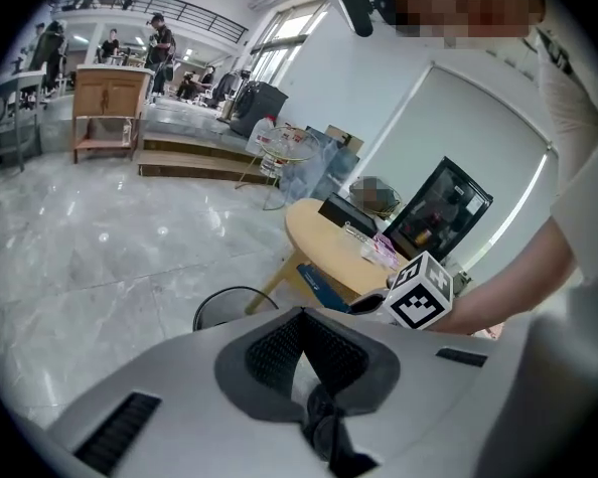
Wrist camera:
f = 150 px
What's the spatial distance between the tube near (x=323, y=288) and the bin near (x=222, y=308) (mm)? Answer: approximately 523 millimetres
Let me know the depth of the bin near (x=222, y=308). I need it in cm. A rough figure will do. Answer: approximately 59 centimetres
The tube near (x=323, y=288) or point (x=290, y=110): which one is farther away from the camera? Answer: point (x=290, y=110)
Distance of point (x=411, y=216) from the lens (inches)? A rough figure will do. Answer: approximately 31 inches
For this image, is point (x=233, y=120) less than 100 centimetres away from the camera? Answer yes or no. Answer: no
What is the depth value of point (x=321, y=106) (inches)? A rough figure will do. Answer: approximately 70 inches
